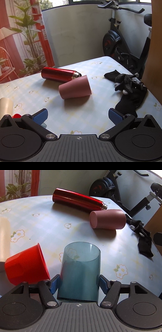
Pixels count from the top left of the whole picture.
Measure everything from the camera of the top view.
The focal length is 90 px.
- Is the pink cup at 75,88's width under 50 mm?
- No.
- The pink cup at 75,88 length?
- Around 111 mm.
